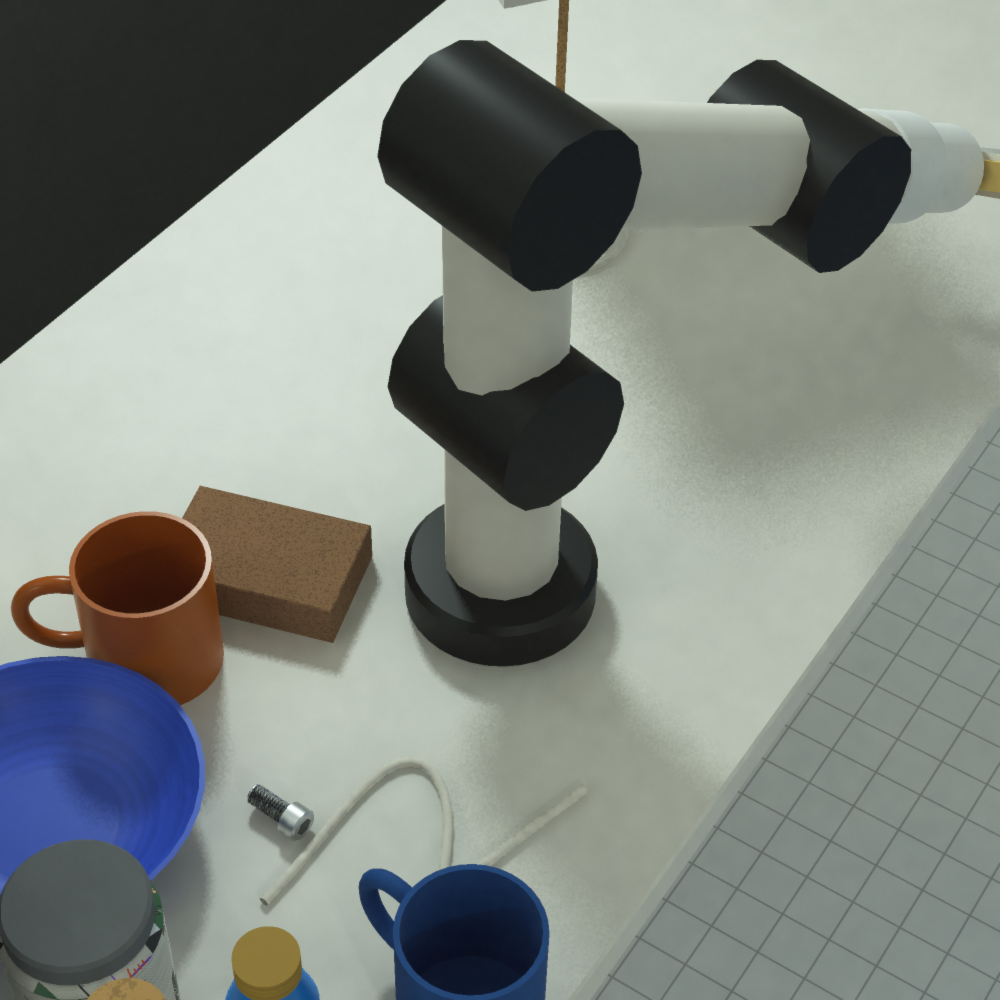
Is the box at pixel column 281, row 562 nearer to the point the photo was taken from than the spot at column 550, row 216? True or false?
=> False.
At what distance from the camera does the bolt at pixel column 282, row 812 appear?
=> 108.3 centimeters.
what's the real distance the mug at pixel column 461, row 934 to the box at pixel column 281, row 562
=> 26.5 centimeters.
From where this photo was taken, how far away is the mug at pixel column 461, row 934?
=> 102.1 centimeters.
